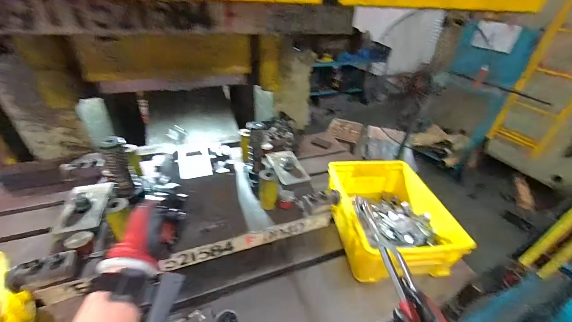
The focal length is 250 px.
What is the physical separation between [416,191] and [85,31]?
85.3 centimetres

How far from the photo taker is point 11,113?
788 millimetres

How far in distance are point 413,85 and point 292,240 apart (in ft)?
4.517

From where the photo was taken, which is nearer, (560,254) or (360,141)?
(560,254)

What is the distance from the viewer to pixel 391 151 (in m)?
1.934

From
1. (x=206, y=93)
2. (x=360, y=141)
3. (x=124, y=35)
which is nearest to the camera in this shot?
(x=124, y=35)

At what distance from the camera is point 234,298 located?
1.843ft

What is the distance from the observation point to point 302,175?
0.709 m

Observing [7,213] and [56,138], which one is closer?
[7,213]

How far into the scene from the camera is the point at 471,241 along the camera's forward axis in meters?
0.582

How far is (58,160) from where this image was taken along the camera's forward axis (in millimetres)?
844

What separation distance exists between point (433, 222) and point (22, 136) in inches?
52.34

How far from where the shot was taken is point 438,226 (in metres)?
0.703

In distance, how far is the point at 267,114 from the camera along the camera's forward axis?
1085 mm

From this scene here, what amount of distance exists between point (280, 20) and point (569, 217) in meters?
0.712

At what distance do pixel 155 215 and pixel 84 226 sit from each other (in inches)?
12.81

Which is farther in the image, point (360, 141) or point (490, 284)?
point (360, 141)

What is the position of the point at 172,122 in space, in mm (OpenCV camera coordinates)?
(-632, -214, 1402)

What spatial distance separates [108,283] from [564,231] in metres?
0.857

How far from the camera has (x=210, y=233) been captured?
0.560 metres

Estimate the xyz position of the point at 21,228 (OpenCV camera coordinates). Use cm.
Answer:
(-80.0, 20.4, 76.0)

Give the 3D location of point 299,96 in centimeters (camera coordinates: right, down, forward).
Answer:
(5.8, -28.0, 108.4)

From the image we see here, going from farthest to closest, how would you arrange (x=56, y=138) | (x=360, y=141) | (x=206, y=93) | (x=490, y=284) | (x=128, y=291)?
(x=360, y=141), (x=206, y=93), (x=56, y=138), (x=490, y=284), (x=128, y=291)
